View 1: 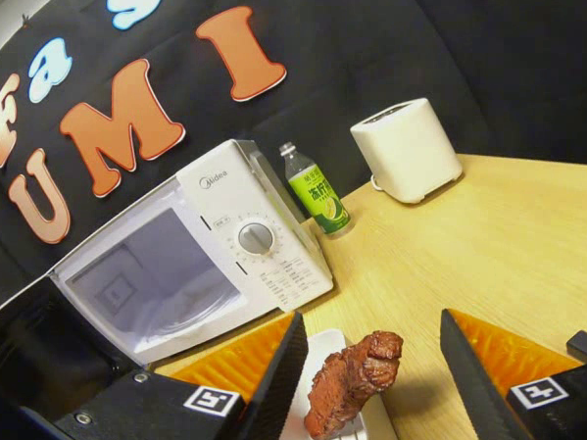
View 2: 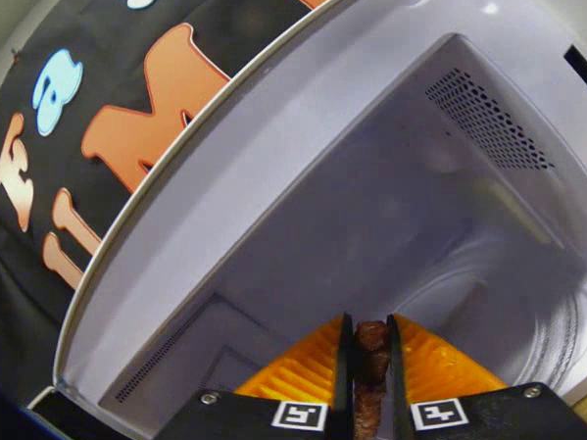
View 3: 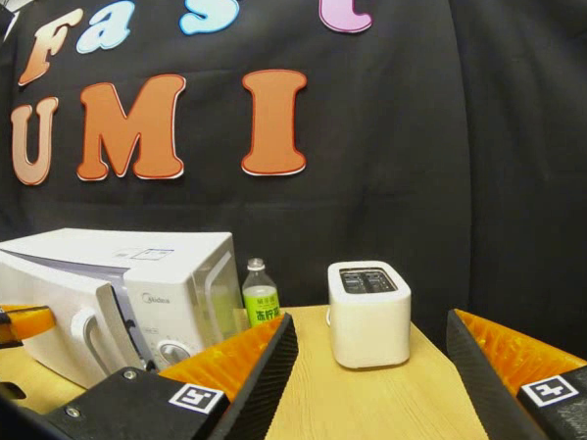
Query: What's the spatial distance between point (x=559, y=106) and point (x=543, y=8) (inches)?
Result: 13.4 inches.
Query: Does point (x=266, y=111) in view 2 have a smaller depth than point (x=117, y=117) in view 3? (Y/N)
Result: Y.
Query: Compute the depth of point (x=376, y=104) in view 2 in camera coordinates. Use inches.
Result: 2.7 inches.
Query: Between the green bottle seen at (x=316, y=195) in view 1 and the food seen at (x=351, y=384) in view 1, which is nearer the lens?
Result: The food.
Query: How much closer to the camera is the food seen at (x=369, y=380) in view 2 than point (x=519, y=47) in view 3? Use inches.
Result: 17.6 inches.
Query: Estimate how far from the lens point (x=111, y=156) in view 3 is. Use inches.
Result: 31.1 inches.
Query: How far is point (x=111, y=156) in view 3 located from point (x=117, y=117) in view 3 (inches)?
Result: 5.0 inches.
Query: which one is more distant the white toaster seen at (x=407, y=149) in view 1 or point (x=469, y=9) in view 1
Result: Point (x=469, y=9) in view 1.
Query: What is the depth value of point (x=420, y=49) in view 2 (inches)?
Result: 2.5 inches.
